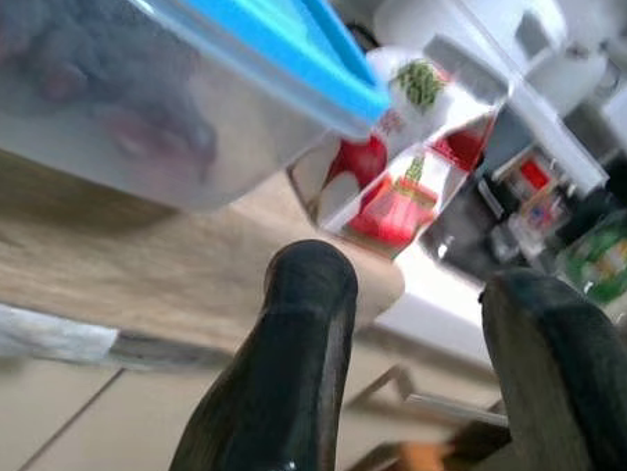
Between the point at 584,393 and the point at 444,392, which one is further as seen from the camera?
the point at 444,392

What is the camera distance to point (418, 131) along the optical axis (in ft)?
0.881

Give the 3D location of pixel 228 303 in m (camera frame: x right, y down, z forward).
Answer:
(-0.040, 0.032, 0.271)

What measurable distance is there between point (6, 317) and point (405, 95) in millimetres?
199

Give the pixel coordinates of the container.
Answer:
[104, 85]

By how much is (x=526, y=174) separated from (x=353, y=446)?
1.519ft

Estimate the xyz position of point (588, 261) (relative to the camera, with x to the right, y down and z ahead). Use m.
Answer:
(0.433, 0.042, 0.849)

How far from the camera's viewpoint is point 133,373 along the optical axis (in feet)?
1.134

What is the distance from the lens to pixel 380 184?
27.3 cm

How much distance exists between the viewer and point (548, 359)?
0.069 m

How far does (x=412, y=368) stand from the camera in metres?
0.450

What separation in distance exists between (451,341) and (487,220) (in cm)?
14.0

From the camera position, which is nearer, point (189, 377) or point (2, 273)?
point (2, 273)

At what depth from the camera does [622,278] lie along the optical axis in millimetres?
836

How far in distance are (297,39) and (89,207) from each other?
10.2 cm

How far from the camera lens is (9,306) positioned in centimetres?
22.5

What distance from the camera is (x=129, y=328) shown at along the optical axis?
259mm
